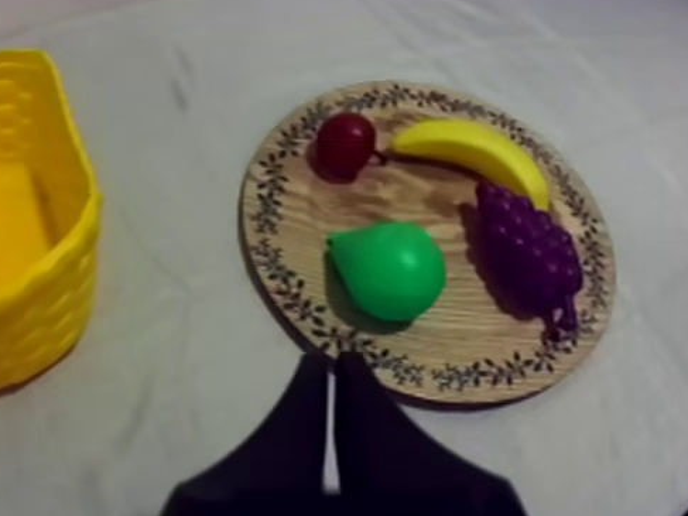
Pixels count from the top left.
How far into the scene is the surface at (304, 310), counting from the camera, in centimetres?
37.4
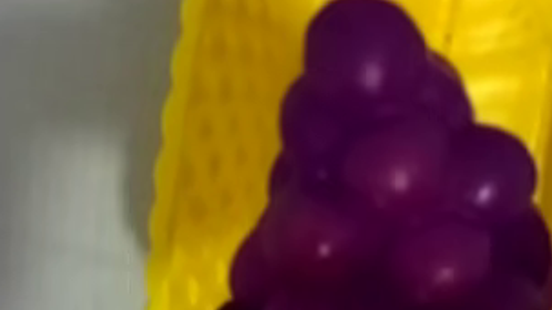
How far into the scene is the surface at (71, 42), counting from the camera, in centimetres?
34.8
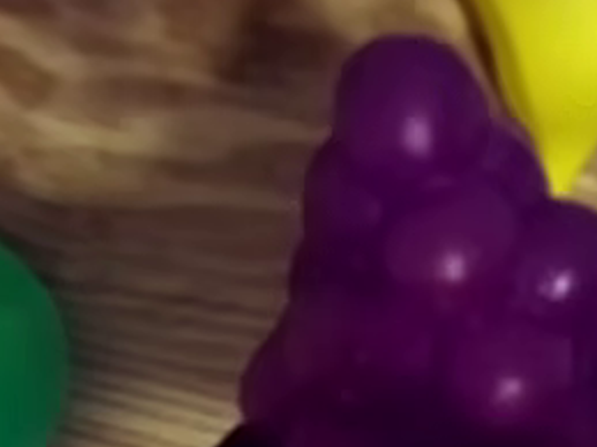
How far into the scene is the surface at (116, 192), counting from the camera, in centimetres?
23.2
